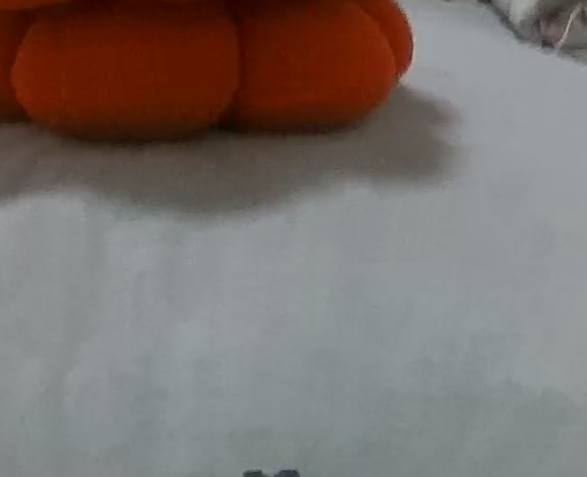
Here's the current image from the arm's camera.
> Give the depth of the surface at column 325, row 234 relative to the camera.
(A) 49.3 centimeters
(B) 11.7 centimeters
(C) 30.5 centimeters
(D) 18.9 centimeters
(C) 30.5 centimeters
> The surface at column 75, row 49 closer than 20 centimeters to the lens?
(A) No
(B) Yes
(A) No
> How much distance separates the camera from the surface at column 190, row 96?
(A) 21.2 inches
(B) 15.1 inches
(B) 15.1 inches
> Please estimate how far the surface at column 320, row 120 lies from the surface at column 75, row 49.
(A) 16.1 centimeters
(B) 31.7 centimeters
(A) 16.1 centimeters
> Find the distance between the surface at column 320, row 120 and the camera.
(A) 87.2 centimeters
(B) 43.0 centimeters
(B) 43.0 centimeters
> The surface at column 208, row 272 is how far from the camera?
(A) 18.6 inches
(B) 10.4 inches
(B) 10.4 inches
